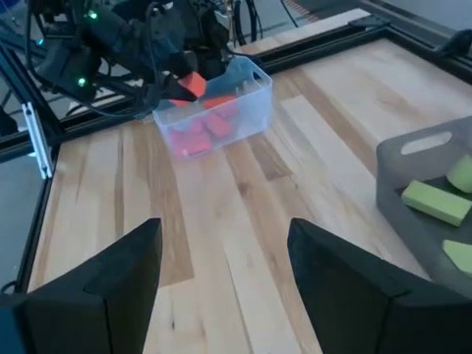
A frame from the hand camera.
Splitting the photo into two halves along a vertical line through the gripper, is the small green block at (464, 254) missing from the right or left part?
Left
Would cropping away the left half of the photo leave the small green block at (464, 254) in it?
Yes
